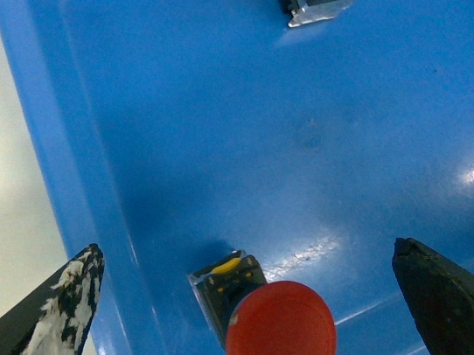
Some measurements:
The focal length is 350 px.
> State the distance between the gripper fingertips and the red button seen at <279, 329>. Tell me briefly.
About 3.1 cm straight-line.
